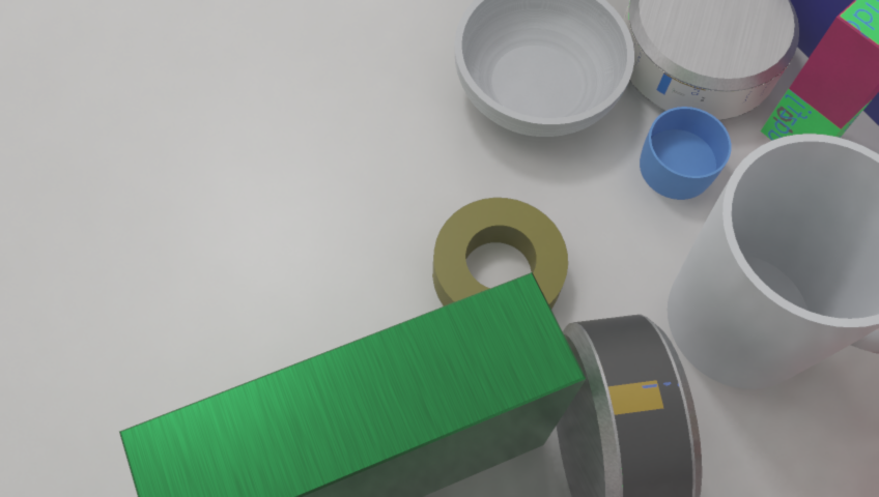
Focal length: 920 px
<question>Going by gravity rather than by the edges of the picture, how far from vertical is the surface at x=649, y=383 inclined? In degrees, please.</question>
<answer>about 82 deg</answer>
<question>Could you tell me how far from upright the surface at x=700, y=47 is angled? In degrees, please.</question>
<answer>about 90 deg</answer>
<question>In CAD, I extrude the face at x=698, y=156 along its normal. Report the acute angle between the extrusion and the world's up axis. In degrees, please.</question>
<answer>about 0 deg</answer>
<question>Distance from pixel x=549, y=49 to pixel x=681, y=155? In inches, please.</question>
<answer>about 4 inches</answer>
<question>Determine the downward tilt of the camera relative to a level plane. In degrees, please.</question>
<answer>about 65 deg</answer>
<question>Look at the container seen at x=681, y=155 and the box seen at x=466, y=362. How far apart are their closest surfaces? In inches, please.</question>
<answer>about 5 inches</answer>
